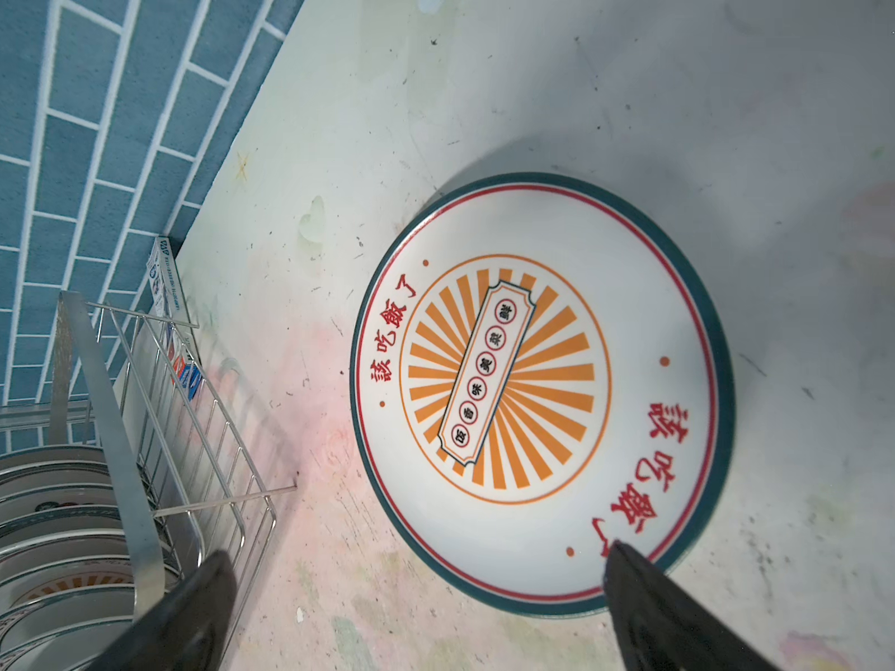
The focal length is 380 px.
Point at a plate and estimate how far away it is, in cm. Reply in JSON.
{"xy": [542, 387], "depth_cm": 16.4}
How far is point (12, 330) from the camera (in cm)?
52.4
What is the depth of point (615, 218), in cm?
13.8
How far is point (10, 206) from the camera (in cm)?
38.1
